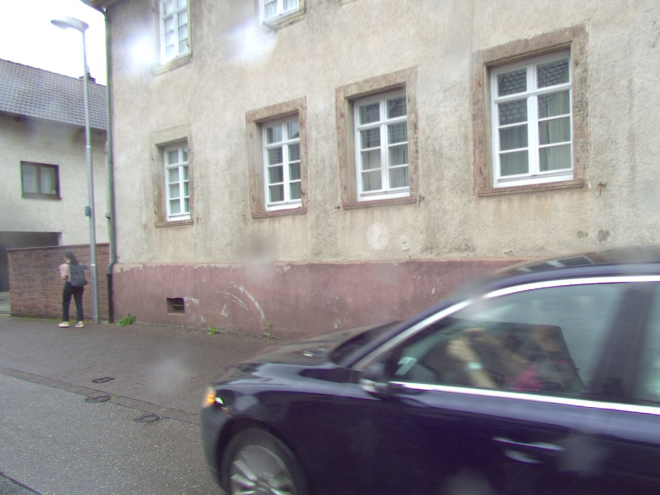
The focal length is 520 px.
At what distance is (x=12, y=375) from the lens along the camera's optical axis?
733 cm

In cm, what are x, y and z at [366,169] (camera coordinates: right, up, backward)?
(57, 115, -789)

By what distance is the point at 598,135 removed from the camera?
208 inches

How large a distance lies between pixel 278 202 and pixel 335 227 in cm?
169

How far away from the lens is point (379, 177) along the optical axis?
26.1 ft

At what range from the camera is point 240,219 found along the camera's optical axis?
9070 millimetres

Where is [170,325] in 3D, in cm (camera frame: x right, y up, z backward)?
(-300, -145, -1038)

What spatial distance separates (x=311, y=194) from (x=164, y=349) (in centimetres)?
329

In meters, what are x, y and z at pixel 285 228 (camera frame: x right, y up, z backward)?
(-0.68, 0.29, -8.36)

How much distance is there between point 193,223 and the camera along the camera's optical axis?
996 cm

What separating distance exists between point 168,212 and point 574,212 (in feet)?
26.0

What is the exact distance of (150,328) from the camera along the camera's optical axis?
10741mm

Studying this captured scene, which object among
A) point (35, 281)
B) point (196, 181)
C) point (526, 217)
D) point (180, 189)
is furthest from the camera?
point (35, 281)

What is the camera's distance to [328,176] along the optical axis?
25.4 feet

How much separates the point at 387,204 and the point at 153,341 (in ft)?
15.7

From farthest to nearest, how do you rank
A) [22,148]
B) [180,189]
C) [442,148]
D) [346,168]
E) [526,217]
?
[22,148], [180,189], [346,168], [442,148], [526,217]

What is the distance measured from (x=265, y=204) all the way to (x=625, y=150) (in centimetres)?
558

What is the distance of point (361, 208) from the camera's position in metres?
7.40

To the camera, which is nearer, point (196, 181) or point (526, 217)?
point (526, 217)

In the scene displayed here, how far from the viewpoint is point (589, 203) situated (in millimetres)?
5379

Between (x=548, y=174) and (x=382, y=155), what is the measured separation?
2.79m

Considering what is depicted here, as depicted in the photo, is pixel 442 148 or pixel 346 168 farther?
pixel 346 168
